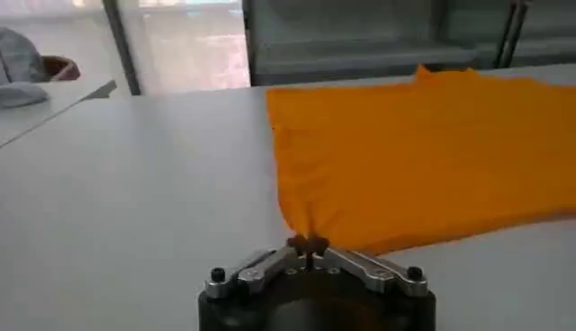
Between point column 412, row 91 and point column 181, row 47, which is nearer the lens?
point column 412, row 91
If I drew a straight line from point column 59, row 137 to point column 183, row 182, how long would it be? Answer in inches. Roughly is fine.
11
the depth at point column 418, row 32? Answer in inches. Roughly is fine.
58
What distance separates point column 59, row 137 from the camera? Answer in inches. Roughly is fine.
18
Has point column 528, row 194 got more than 5in of space between it and the camera? True or false?
True
Point column 267, row 211 closer than 22in to the lens? True or false?
True
